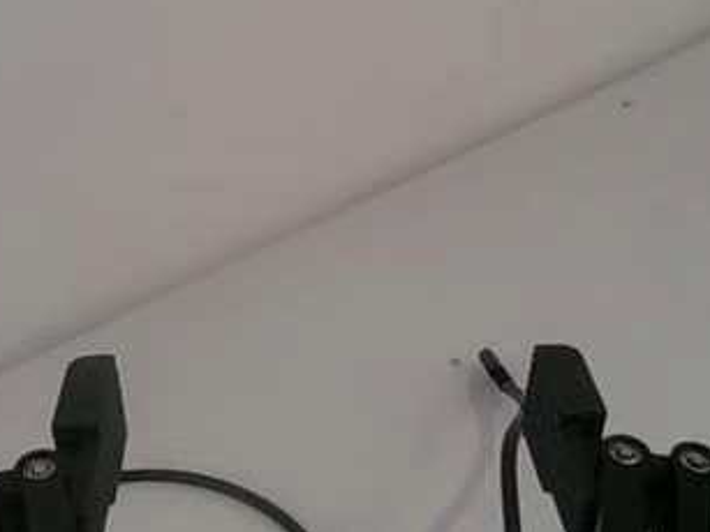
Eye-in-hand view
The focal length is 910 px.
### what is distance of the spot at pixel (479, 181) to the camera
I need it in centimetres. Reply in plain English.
I'd say 56.9 centimeters.

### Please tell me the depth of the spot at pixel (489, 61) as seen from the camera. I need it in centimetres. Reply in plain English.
Roughly 59.3 centimeters from the viewpoint.

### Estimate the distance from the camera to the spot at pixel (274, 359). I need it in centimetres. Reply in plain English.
Maybe 45.4 centimeters.

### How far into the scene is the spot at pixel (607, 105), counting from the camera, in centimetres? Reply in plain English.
Its depth is about 62.7 centimeters.

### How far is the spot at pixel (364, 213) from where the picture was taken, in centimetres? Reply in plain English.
Its depth is about 56.2 centimeters.

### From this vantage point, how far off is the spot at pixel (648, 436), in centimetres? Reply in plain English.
Somewhere near 36.1 centimeters.

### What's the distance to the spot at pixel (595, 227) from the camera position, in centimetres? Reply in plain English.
Close to 49.6 centimeters.

